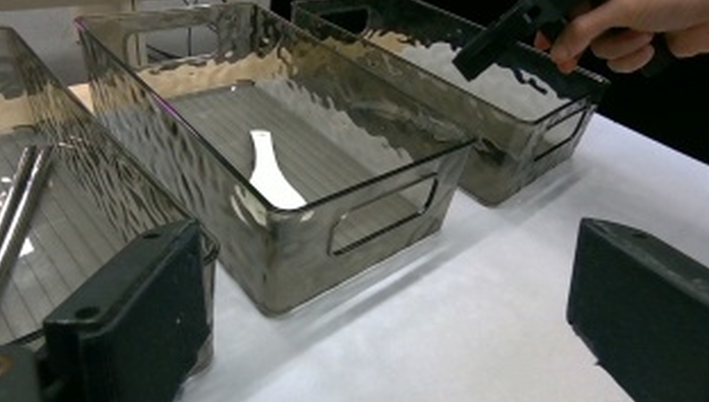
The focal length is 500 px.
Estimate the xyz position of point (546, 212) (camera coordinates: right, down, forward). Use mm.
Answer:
(153, 9, 393)

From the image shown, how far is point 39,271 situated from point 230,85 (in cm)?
26.2

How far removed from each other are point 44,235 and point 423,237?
23.4cm

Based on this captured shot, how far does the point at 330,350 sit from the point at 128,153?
5.61 inches

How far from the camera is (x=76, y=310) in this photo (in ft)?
0.21

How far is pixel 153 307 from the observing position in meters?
0.07

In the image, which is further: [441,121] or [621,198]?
[621,198]

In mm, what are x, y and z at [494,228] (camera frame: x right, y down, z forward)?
(103, 20, 366)

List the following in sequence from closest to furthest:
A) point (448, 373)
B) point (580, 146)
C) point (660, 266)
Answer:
point (660, 266), point (448, 373), point (580, 146)

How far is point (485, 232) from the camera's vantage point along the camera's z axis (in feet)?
1.18

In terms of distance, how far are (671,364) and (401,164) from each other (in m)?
0.30

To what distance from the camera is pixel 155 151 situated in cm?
31.3

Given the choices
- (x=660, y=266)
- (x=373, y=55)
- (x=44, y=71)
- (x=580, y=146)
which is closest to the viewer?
(x=660, y=266)

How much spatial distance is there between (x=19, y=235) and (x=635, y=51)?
42.4cm

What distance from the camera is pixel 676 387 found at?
6.9cm

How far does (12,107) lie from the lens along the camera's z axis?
1.152 feet

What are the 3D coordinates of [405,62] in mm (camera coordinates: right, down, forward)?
(41, -110, 394)

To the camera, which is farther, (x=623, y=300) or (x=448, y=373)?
(x=448, y=373)

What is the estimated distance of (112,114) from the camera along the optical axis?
35.7 centimetres

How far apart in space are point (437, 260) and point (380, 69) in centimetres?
17.4

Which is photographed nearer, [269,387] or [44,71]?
[269,387]

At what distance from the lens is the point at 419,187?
0.35m

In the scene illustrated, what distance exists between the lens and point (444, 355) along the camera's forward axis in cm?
26.7
